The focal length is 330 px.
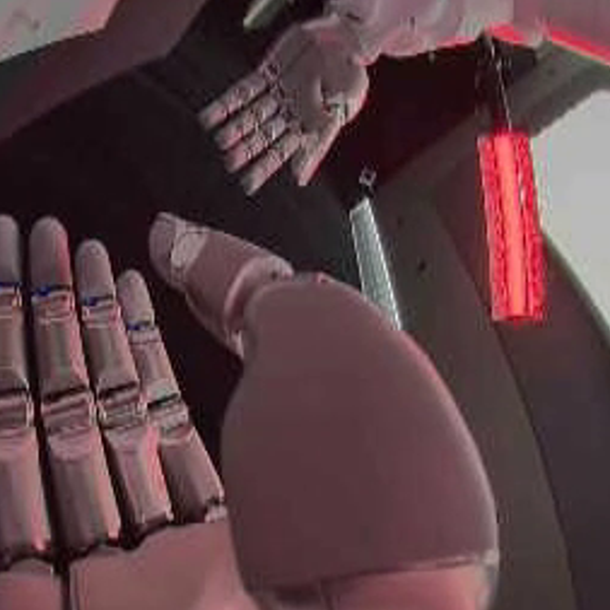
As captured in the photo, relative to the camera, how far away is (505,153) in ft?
2.269

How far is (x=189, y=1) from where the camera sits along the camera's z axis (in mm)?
489

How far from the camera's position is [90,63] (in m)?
0.325

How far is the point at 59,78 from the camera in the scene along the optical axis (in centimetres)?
27.4

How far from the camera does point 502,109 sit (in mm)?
692

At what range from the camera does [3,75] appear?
0.174 meters

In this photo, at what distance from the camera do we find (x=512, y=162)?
68.3cm

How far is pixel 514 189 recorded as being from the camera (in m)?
0.686

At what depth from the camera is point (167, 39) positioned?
1.804 ft

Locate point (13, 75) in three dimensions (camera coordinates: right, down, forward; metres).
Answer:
(-0.250, -0.177, 0.187)
